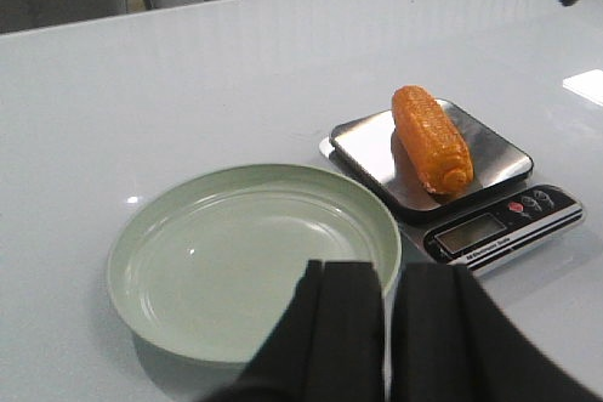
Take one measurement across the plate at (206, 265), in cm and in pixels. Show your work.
Physical size: about 19.4 cm
Opposite edges: (123, 318), (371, 194)
Size in pixels = sqrt((371 - 123)^2 + (318 - 194)^2) = 277 px
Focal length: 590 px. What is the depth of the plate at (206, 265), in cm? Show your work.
Distance from the camera = focal length * physical size / size in pixels = 590 * 19.4 / 277 = 41.3 cm
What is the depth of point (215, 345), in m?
0.373
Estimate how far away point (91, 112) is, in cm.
61.5
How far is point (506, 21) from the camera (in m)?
0.878
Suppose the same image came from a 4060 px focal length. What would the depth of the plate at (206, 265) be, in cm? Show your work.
Distance from the camera = focal length * physical size / size in pixels = 4060 * 19.4 / 277 = 284.3 cm
